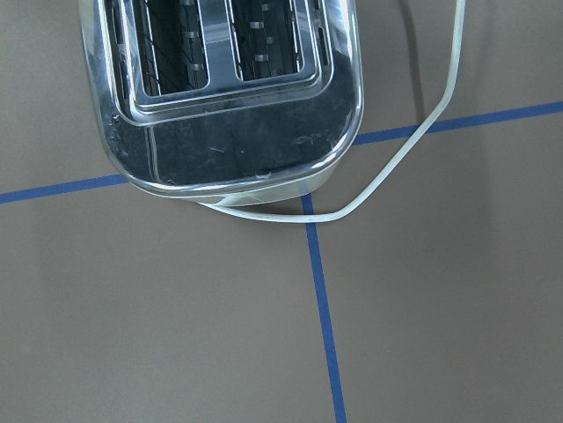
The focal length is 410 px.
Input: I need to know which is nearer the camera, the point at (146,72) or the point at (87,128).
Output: The point at (146,72).
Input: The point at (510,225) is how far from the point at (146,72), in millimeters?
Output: Roughly 353 millimeters.
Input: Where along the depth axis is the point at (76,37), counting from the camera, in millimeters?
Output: Roughly 427 millimeters.
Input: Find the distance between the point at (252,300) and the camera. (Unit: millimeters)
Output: Roughly 410 millimeters.
